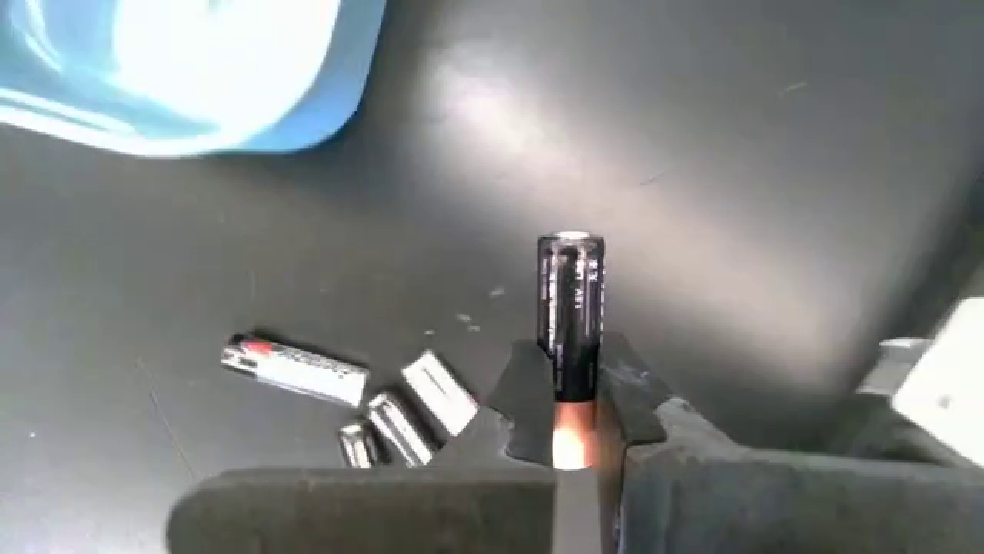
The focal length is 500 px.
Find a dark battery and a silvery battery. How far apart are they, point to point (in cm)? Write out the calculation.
Dark battery: at (569, 248), depth ≈ 9.4 cm
Silvery battery: at (282, 367), depth ≈ 17.2 cm
Offset across the image ≈ 9.5 cm
Depth offset = 17.2 - 9.4 = 7.8 cm
Distance = √(offset across the image² + depth offset²) = √(9.5² + 7.8²) = 12.3 cm
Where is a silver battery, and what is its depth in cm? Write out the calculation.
Pixel: (449, 402)
Edges: (424, 407), (456, 380)
Apparent span = √((456 - 424)² + (407 - 380)²) = 42 px
Real span ≈ 1.5 cm
Depth = focal length × real span / apparent span = 500 × 1.5 / 42 = 17.9 cm
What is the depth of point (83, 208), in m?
0.17
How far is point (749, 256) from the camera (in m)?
0.18
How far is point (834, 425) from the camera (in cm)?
18.4
